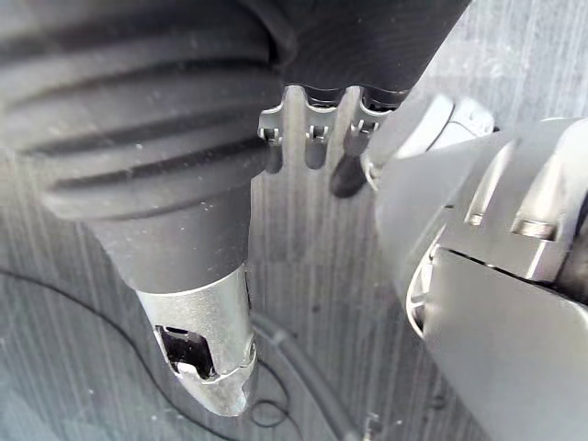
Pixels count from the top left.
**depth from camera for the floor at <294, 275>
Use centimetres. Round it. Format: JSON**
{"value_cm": 71}

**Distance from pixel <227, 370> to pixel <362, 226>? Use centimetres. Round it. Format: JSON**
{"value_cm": 61}

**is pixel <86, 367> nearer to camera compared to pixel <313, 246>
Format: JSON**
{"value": false}

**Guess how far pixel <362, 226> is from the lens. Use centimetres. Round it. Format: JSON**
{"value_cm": 66}

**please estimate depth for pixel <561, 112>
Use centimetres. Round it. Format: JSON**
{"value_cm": 54}

